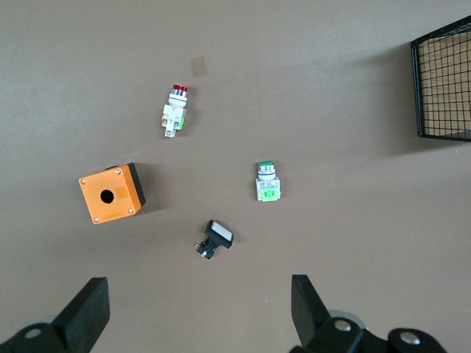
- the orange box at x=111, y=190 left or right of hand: Left
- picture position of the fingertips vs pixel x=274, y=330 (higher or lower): Higher
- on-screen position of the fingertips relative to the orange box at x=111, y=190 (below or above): Below
